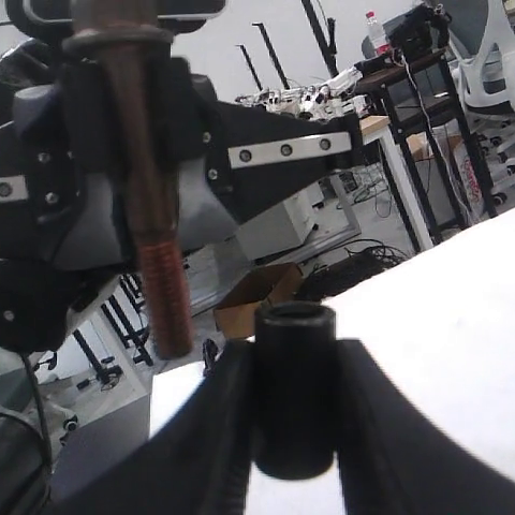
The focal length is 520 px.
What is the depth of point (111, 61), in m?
0.10
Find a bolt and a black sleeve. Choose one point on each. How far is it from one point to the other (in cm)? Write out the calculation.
Bolt: at (147, 214), depth ≈ 10.4 cm
Black sleeve: at (294, 397), depth ≈ 10.4 cm
Difference across the image ≈ 4.7 cm
Depth difference = 10.4 - 10.4 = 0.0 cm
Distance = √(difference across the image² + depth difference²) = √(4.7² + 0.0²) = 4.7 cm
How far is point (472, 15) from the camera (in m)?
2.12
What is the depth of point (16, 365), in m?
2.04
